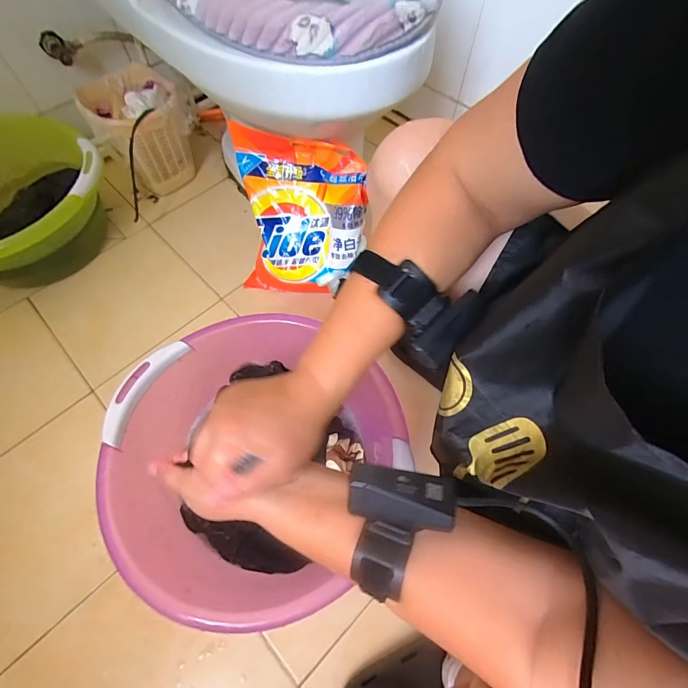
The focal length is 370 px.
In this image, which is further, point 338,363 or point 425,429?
point 425,429

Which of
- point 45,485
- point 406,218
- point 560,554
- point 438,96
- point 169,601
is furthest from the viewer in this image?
point 438,96

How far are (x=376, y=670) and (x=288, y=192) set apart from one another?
762mm

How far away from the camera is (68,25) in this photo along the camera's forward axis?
0.873 m

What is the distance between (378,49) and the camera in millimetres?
488

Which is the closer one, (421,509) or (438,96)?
(421,509)

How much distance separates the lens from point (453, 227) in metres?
0.280

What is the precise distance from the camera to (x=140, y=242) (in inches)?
35.51

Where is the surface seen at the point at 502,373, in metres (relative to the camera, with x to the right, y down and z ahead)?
(0.103, 0.019, 0.244)

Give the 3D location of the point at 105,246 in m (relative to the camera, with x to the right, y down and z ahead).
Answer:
(-0.570, -0.232, 0.894)

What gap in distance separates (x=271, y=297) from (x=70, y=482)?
1.612 ft

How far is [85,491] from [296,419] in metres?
0.589

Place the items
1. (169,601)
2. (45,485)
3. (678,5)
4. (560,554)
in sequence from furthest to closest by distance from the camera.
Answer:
(45,485), (169,601), (560,554), (678,5)

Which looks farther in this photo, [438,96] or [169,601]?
[438,96]

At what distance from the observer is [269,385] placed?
0.991 ft

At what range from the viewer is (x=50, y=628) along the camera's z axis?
53.7cm

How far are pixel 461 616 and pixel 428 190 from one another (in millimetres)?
284

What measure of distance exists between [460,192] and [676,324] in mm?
158

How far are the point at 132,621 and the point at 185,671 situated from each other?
0.346ft

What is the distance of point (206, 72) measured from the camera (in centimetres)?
56.3

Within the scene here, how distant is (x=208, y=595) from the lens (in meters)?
0.433

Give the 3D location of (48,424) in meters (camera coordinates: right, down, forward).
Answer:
(-0.548, 0.148, 0.693)

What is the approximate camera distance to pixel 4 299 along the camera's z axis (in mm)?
818
